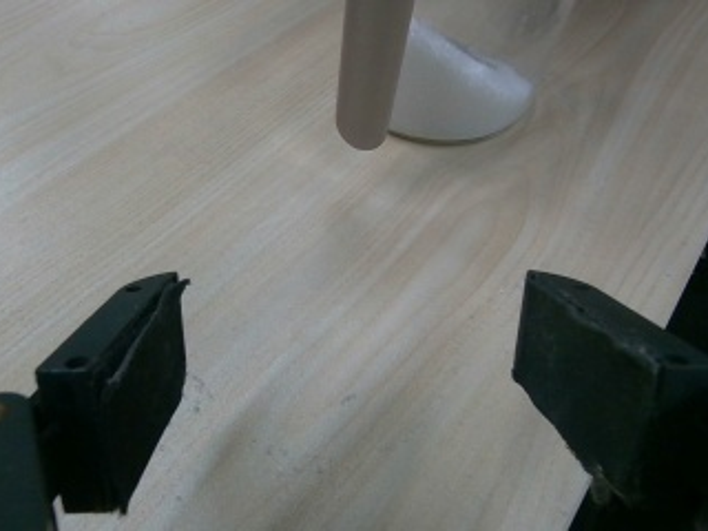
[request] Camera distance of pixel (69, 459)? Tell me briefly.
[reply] From the viewpoint of this photo, pixel (69, 459) is 60 millimetres away.
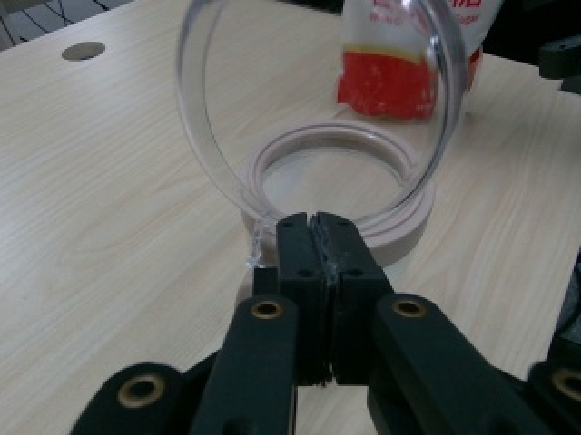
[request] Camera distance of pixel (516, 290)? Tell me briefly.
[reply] From the viewpoint of this photo, pixel (516, 290) is 232 millimetres away.
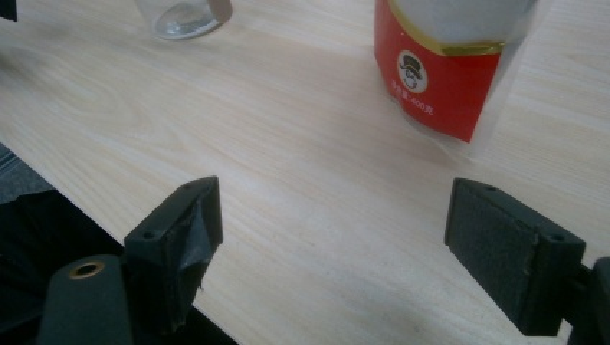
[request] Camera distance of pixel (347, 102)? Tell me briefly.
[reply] From the viewpoint of this photo, pixel (347, 102) is 204 millimetres away.
